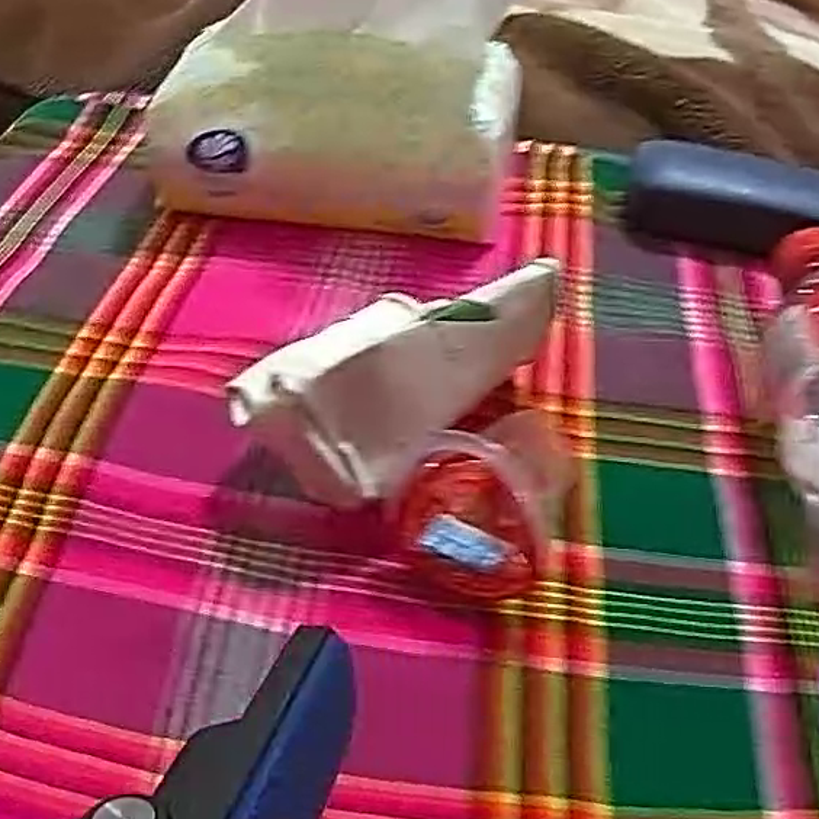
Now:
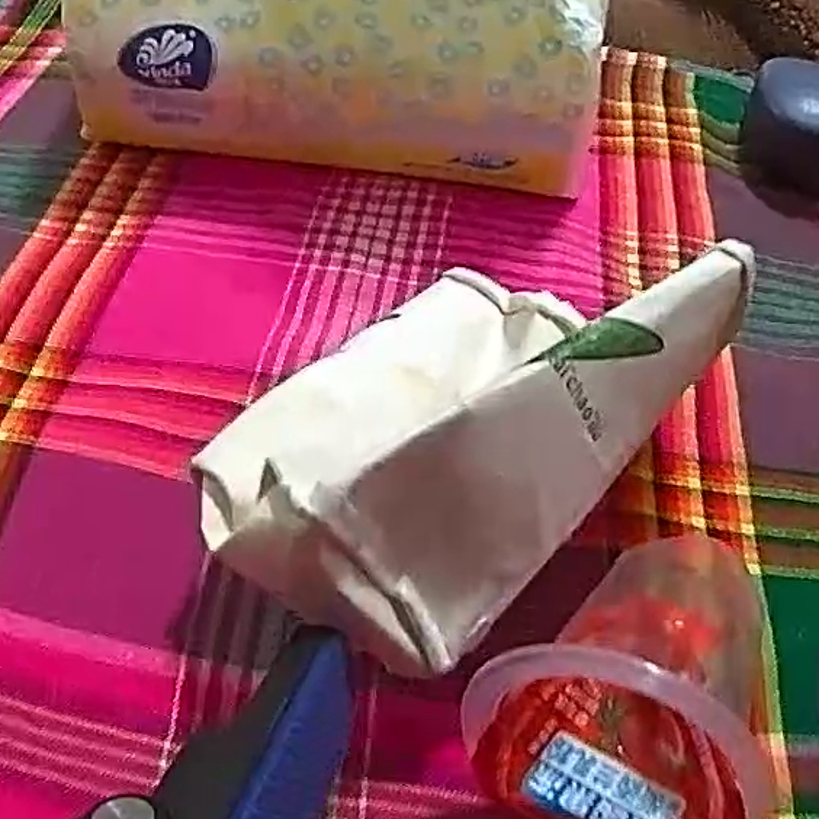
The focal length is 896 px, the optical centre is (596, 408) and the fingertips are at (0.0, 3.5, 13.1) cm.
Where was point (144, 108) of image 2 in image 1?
[203, 186]
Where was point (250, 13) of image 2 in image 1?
[271, 122]
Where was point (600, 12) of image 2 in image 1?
[507, 115]
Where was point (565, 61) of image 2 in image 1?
[477, 149]
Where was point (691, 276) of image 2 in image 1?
[521, 275]
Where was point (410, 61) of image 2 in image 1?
[376, 152]
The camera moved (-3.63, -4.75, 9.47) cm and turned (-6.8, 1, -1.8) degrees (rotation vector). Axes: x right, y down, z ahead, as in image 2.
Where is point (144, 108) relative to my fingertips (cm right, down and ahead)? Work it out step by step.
Match in image 1: (203, 186)
Lens distortion: too large to triangulate
Depth: about 18.8 cm
Right of the camera: about -10.9 cm
Down from the camera: about -7.3 cm
From the fingertips = (right, down, depth) - fingertips = (-10.9, -7.3, 18.8) - (0.0, 3.5, 13.1) = (-10.9, -10.8, 5.7) cm
Is that point where the fingertips would close? no
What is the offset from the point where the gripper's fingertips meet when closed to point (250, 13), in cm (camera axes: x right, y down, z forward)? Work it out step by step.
Match in image 1: (271, 122)
Lens distortion: too large to triangulate
Depth: about 18.0 cm
Right of the camera: about -7.9 cm
Down from the camera: about -9.1 cm
From the fingertips = (right, down, depth) - fingertips = (-7.9, -9.1, 18.0) - (0.0, 3.5, 13.1) = (-7.9, -12.6, 4.9) cm
Is that point where the fingertips would close? no
